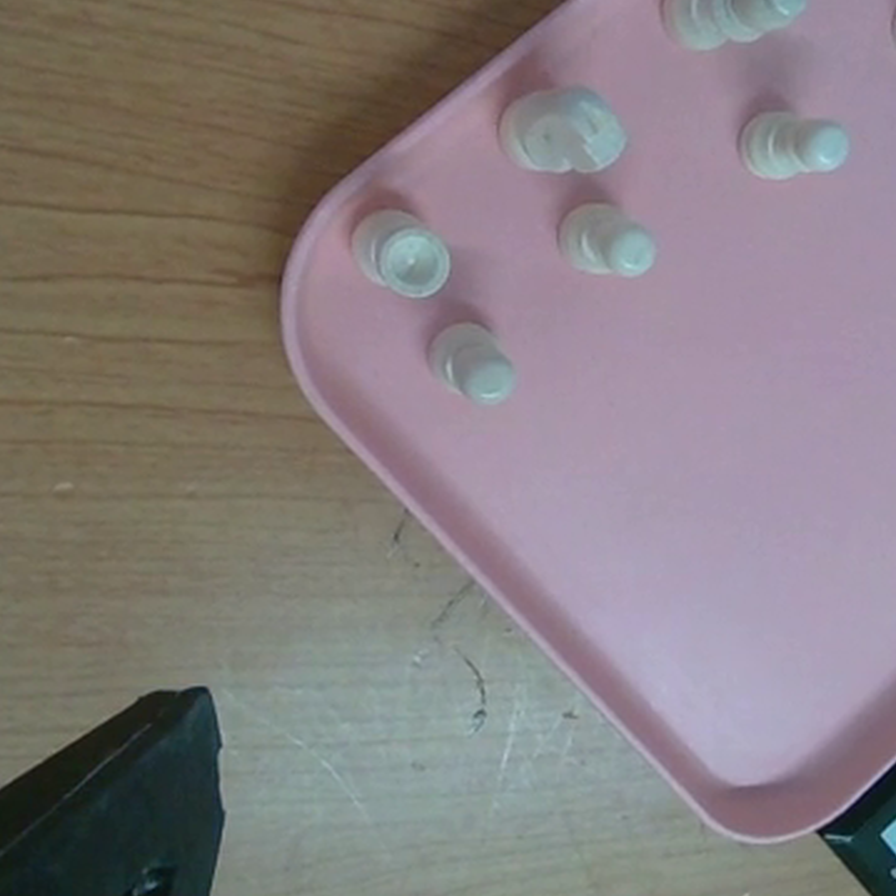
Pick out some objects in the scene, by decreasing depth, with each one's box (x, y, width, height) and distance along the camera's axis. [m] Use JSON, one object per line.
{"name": "white chess piece", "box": [739, 112, 112, 68], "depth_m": 0.222}
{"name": "white chess piece", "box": [559, 202, 97, 75], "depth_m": 0.210}
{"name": "white chess piece", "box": [429, 322, 88, 85], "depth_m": 0.206}
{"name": "white chess piece", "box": [499, 87, 127, 85], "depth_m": 0.183}
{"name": "white chess piece", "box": [352, 210, 100, 89], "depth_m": 0.181}

